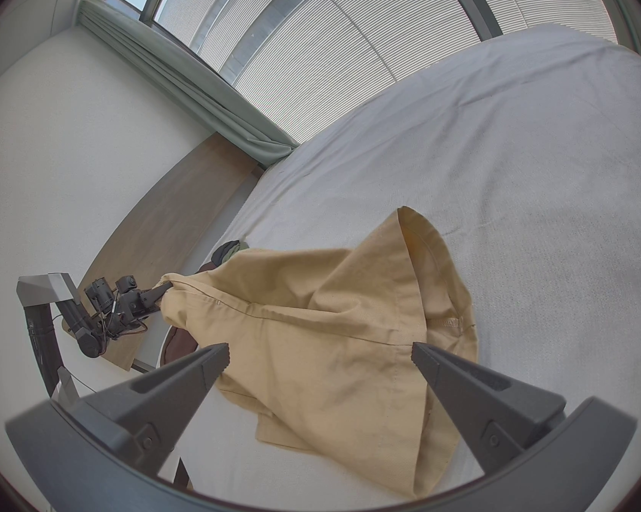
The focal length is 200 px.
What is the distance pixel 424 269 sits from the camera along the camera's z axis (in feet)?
0.48

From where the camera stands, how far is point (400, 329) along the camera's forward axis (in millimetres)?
131

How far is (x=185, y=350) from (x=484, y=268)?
0.62 metres

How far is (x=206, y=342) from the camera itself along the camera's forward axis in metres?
0.23

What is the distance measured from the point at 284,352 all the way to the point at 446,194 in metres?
0.24

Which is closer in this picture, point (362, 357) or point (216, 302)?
point (362, 357)

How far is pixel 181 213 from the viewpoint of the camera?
3.031ft

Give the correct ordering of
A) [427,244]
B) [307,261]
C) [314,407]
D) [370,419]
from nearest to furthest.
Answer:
[370,419]
[314,407]
[427,244]
[307,261]

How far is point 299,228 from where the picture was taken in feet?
1.36

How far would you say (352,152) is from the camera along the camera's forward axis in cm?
47.1

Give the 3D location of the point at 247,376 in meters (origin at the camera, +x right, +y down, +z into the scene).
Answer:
(-0.083, 0.140, 0.200)

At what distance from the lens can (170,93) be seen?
888mm

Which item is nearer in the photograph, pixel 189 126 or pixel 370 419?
pixel 370 419

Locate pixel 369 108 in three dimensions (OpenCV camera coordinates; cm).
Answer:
(20.3, -60.6, 67.3)

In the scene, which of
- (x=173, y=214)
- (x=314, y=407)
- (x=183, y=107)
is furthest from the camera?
(x=183, y=107)

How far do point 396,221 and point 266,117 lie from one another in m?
1.28

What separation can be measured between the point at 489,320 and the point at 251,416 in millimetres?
284

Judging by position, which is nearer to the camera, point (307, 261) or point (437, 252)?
point (437, 252)

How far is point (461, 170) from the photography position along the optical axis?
0.20m

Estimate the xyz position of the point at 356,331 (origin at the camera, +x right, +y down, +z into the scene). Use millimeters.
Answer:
(27, 57, 143)

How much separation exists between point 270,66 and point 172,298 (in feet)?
4.21

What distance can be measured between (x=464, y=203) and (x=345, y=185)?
0.25 metres

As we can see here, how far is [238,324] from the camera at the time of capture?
251 millimetres
